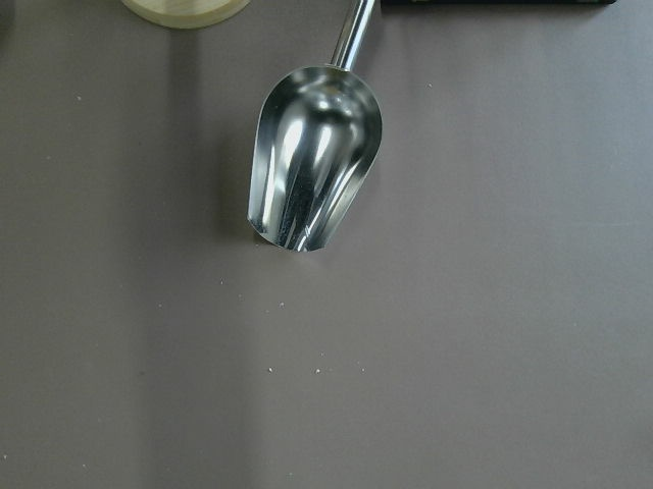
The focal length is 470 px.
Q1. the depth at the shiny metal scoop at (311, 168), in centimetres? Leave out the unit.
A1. 38.0

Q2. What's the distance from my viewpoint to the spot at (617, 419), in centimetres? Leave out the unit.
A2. 39.7

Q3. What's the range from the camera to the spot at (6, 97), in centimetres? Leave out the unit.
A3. 40.2

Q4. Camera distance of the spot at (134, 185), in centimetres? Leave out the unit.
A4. 40.0

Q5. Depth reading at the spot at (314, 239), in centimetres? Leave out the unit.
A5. 38.3

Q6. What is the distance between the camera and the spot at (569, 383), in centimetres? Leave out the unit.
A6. 39.8

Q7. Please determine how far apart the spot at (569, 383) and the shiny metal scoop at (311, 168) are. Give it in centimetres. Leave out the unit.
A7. 28.2

